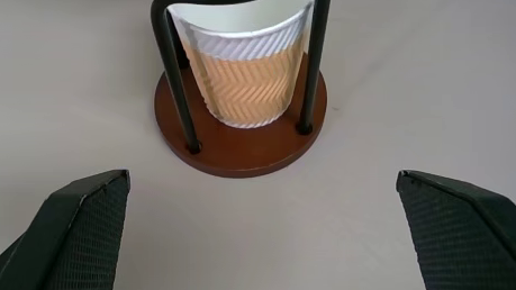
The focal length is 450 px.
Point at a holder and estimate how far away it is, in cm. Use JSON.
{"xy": [226, 151], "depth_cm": 25.5}
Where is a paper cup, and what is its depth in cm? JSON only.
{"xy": [243, 47], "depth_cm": 18.8}
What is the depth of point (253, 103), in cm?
22.8
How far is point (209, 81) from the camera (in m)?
0.22
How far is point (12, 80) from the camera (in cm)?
30.8
